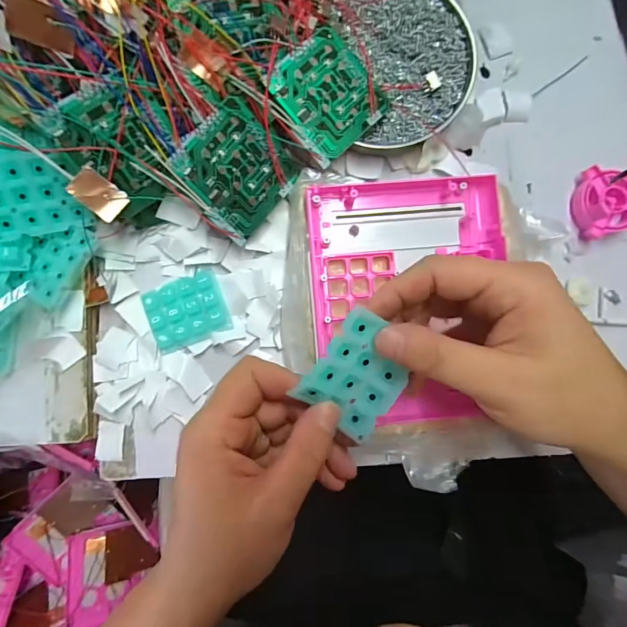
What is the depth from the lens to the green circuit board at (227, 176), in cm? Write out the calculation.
Edges: (193, 131), (280, 200)
Physical span parallel to the image plane ≈ 7.8 cm
Span in pixels = sqrt((280 - 193)^2 + (200 - 131)^2) = 111 px
Focal length ≈ 380 px
Depth = focal length * physical span / span in pixels = 380 * 7.8 / 111 = 26.7 cm
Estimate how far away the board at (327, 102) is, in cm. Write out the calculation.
Edges: (288, 54), (359, 140)
Physical span parallel to the image plane ≈ 7.9 cm
Span in pixels = sqrt((359 - 288)^2 + (140 - 54)^2) = 112 px
Depth = focal length * physical span / span in pixels = 380 * 7.9 / 112 = 26.8 cm
